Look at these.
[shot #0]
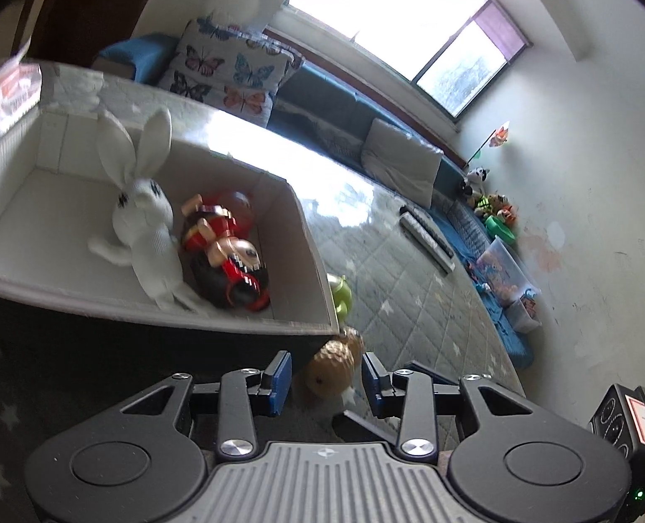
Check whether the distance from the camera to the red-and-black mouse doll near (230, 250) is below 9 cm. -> No
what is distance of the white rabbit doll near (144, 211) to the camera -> About 19.6 cm
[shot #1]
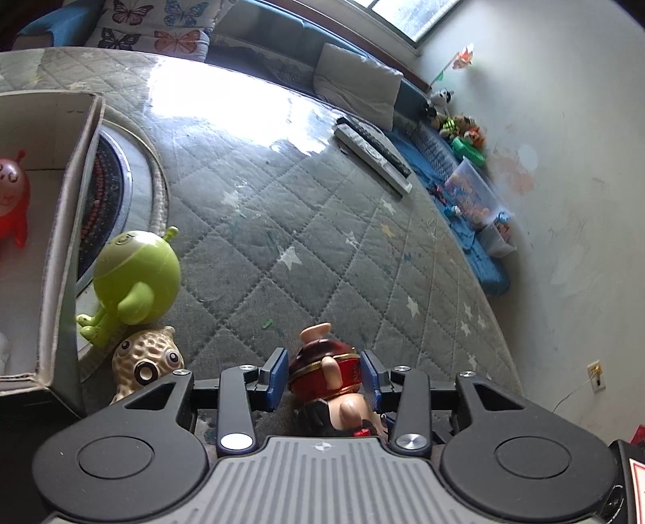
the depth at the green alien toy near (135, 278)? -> About 11.5 cm
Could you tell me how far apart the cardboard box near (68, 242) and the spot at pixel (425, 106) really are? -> About 245.4 cm
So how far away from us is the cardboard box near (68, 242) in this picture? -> About 8.1 cm
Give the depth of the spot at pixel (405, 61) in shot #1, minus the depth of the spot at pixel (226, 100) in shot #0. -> 88.4 cm
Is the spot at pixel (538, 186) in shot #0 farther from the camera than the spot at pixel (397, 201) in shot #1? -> Yes
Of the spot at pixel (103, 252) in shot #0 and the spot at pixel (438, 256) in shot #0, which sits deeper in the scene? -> The spot at pixel (438, 256) in shot #0
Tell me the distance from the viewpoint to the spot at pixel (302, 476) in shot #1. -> About 5.2 cm
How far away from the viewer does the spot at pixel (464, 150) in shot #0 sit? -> About 263.3 cm
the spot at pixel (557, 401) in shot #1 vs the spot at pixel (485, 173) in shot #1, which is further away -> The spot at pixel (485, 173) in shot #1
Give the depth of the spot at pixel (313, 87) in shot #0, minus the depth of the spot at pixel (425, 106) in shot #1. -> -28.6 cm
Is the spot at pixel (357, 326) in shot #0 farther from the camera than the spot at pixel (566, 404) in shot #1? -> No
